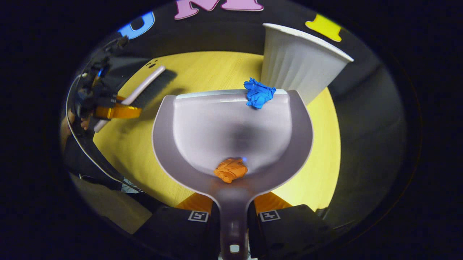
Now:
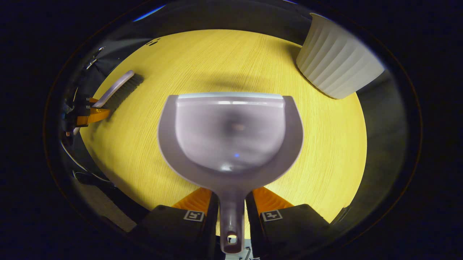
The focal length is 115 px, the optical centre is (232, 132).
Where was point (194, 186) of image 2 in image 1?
[171, 204]
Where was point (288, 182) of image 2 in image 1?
hidden
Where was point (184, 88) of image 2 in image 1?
hidden
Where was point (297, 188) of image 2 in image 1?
hidden
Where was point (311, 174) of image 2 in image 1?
hidden
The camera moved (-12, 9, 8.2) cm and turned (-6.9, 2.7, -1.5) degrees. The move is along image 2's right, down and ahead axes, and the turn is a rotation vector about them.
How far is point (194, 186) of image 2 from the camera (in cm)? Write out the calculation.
In image 1: (171, 204)
Lens distortion: too large to triangulate
Estimated depth ≈ 15.4 cm
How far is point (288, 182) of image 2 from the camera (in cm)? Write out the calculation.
In image 1: hidden, so can't triangulate
Estimated depth ≈ 15.9 cm
